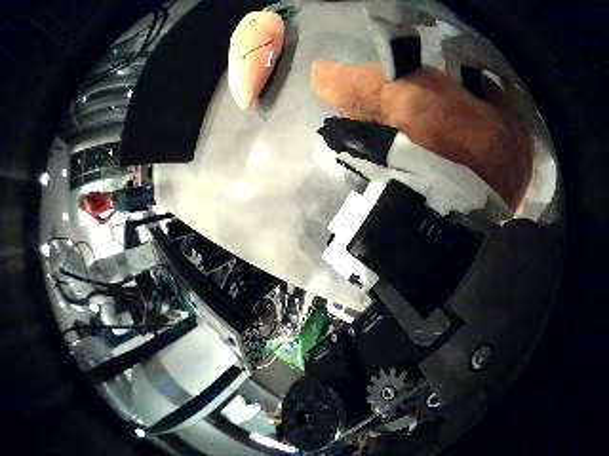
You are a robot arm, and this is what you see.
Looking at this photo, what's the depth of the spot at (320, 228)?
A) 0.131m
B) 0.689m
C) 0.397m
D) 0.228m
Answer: A
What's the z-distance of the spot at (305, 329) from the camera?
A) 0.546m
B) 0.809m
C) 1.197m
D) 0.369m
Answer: B
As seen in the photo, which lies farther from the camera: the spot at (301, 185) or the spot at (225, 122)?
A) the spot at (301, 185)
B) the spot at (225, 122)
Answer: B
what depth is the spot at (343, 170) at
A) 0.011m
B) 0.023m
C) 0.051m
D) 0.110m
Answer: D
